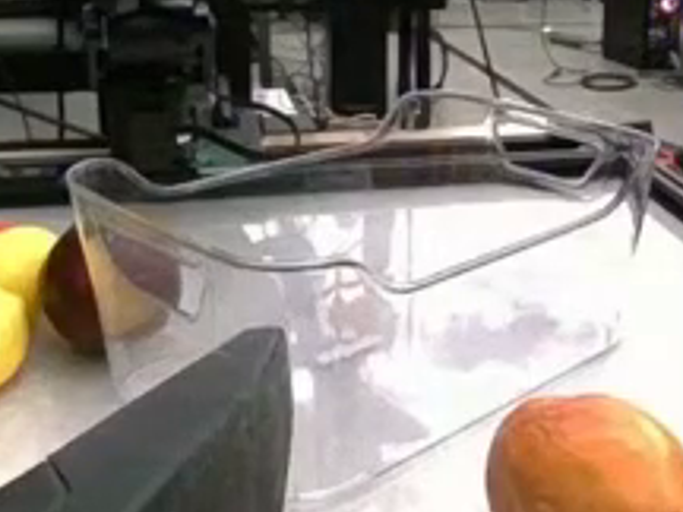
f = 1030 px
- the spot at (621, 507) → the spot at (11, 339) length (centimeters): 29.3
- the spot at (646, 42) → the spot at (371, 365) length (centimeters): 517.9
- the spot at (596, 415) → the spot at (128, 352) length (centimeters): 20.1
- depth to the spot at (621, 507) (centimeters): 32.2
